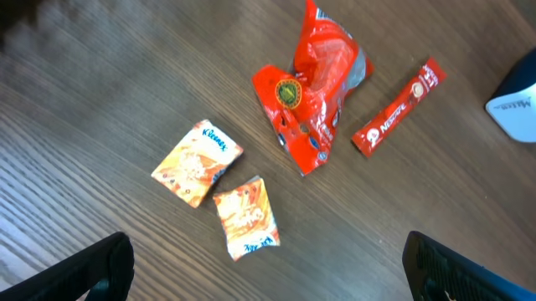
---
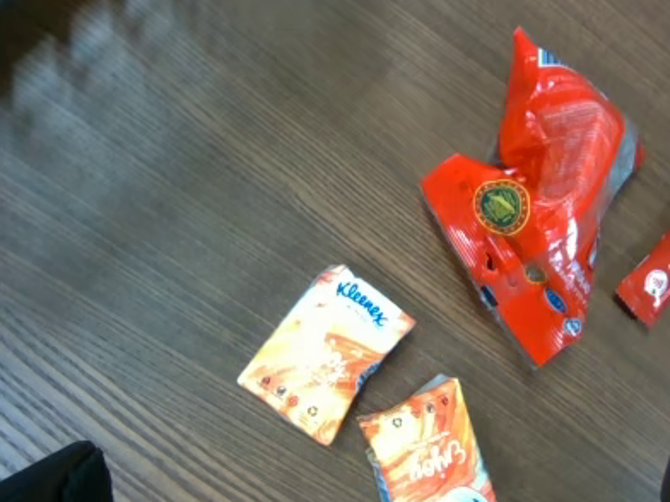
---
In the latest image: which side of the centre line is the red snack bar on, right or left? right
